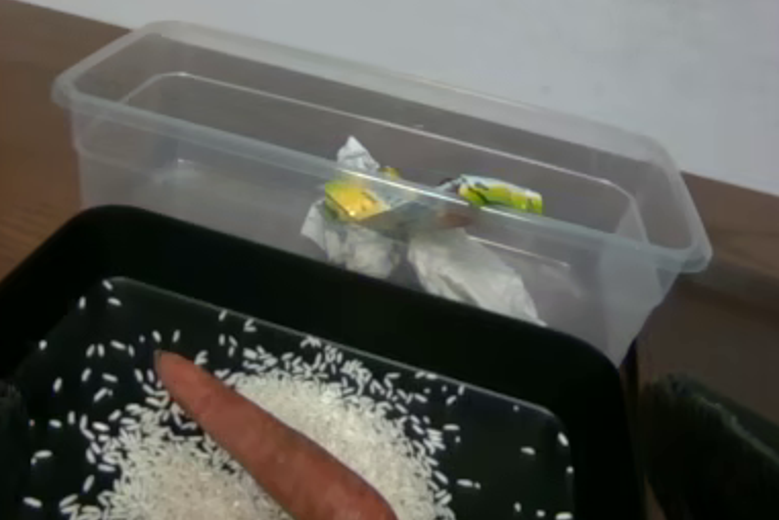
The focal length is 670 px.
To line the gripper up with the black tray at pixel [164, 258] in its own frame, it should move 86 mm left and 119 mm down.
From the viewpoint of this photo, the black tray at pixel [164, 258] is 346 mm away.
